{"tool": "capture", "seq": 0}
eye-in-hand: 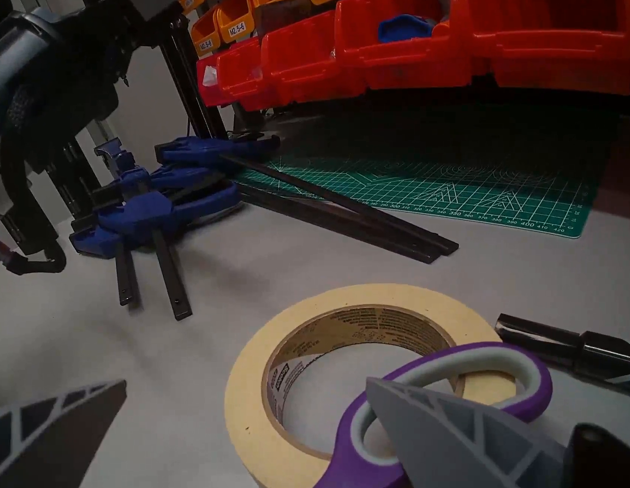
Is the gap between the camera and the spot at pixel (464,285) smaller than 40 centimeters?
Yes.
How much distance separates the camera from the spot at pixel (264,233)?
Approx. 33.4 centimeters.
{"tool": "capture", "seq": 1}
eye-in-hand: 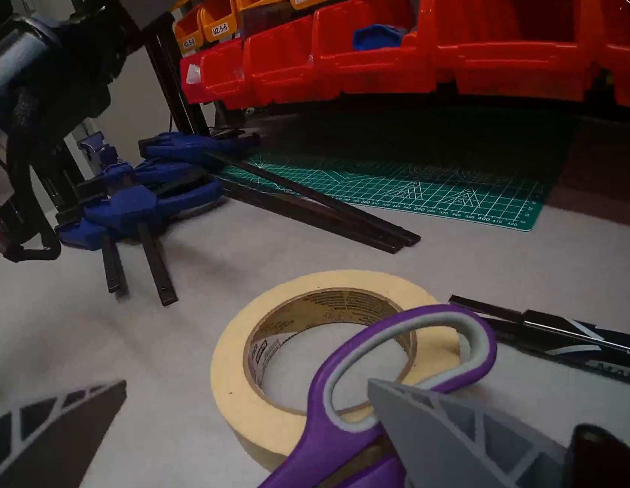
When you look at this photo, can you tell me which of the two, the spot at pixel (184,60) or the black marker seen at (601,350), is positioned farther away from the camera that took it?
The spot at pixel (184,60).
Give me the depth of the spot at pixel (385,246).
Approx. 26.7 centimeters.
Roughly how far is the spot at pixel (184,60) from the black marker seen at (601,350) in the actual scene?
Approx. 58.2 centimeters.
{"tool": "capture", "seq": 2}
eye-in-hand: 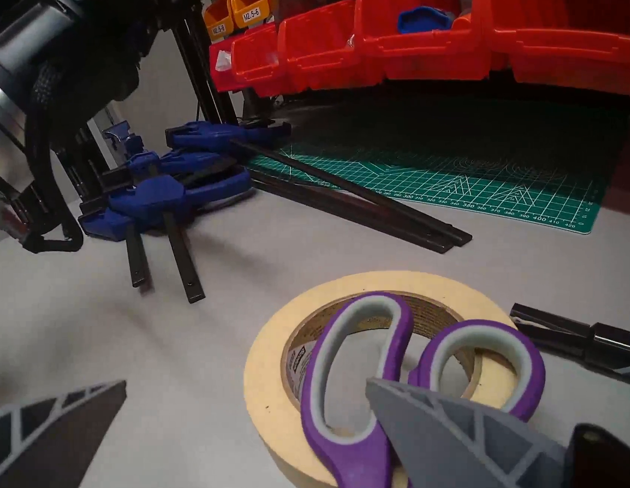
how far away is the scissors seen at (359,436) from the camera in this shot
Approx. 10.8 centimeters.
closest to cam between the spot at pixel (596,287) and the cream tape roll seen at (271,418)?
The cream tape roll seen at (271,418).
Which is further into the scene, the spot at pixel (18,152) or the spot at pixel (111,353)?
The spot at pixel (111,353).
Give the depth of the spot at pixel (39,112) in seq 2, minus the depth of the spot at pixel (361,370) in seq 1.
-4.5 centimeters.
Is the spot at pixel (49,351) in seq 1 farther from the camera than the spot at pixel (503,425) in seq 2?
Yes.
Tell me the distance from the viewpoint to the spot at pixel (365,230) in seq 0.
Approx. 28.1 centimeters.
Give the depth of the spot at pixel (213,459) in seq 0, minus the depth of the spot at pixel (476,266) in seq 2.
-7.5 centimeters.
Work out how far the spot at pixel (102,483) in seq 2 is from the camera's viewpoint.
Approx. 14.0 centimeters.
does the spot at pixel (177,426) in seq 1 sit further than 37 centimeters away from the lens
No.
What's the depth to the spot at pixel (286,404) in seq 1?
Approx. 17.1 centimeters.
